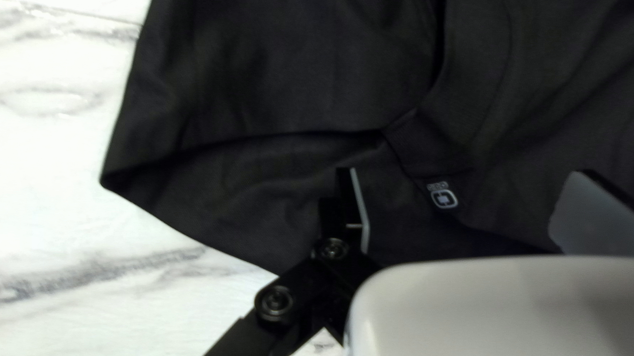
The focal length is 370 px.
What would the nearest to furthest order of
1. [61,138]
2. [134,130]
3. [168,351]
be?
[134,130] < [61,138] < [168,351]

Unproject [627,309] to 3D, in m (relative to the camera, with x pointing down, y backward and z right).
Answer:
(0.023, -0.069, 0.055)

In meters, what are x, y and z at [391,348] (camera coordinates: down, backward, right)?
(0.029, -0.064, 0.013)

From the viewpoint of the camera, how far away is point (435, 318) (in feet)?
0.22

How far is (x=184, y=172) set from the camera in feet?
0.66

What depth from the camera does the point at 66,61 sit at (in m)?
0.18

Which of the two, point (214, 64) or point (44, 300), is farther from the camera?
point (44, 300)

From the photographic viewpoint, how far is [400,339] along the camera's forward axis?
0.213 feet

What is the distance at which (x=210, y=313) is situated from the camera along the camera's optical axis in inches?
9.89

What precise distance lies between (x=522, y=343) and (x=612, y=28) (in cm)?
21.2

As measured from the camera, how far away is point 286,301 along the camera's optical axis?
0.09m

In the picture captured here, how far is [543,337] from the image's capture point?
0.06 m

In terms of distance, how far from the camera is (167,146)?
0.575ft

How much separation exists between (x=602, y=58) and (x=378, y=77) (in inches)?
4.87

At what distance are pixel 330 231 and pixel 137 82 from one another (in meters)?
0.12

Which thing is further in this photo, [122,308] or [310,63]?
[122,308]

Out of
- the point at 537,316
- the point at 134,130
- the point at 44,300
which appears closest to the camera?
the point at 537,316

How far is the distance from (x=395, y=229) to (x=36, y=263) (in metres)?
0.21

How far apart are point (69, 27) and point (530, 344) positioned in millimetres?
211

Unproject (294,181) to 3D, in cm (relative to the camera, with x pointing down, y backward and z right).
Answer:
(0.2, -20.3, -1.2)

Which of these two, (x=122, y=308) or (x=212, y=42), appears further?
(x=122, y=308)

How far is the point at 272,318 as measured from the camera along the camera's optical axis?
0.09m

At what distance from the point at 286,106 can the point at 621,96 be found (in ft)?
0.65
